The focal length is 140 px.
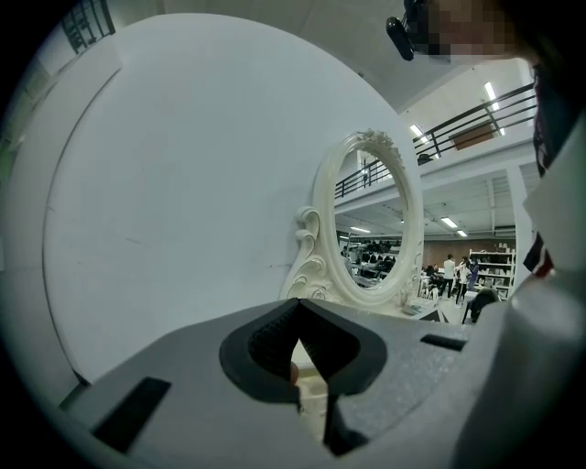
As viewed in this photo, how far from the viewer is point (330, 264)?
36.6 cm

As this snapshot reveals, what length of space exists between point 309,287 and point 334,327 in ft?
0.98

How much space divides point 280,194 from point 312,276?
23.7 centimetres

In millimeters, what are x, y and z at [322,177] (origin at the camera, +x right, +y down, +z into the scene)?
(81, -160, 378)

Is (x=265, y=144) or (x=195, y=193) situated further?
(x=265, y=144)

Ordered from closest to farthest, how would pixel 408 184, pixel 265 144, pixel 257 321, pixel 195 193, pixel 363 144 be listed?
pixel 257 321 → pixel 195 193 → pixel 265 144 → pixel 363 144 → pixel 408 184

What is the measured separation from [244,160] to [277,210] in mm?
166

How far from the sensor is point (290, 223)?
1.235ft

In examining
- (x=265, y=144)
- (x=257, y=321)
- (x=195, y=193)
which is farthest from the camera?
(x=265, y=144)

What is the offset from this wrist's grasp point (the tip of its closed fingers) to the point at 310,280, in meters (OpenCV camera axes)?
(0.035, 0.075, 0.248)

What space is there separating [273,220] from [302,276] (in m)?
0.17

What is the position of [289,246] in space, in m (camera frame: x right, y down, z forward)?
(-0.013, 0.039, 0.377)

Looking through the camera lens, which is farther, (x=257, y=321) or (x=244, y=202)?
(x=244, y=202)

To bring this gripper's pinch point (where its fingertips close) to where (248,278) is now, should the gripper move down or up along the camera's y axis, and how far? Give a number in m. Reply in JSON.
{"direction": "down", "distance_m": 0.064}

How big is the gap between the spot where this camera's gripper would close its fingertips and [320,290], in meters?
0.27

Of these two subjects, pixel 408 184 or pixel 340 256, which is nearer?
pixel 340 256

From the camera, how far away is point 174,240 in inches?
11.21

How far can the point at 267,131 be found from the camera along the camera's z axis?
1.164ft

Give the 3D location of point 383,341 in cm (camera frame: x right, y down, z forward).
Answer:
(4.2, 5.1, 4.9)

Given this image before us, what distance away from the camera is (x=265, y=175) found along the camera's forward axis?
35.5cm

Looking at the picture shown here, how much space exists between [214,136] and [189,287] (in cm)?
42.0

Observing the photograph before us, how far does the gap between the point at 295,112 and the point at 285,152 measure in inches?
6.90

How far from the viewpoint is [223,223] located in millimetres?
325

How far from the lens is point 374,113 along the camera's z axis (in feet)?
1.71

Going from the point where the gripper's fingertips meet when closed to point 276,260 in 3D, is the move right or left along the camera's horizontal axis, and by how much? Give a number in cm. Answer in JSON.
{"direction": "left", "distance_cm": 5.8}

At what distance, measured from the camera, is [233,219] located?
333 millimetres

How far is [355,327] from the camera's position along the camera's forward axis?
0.207 feet
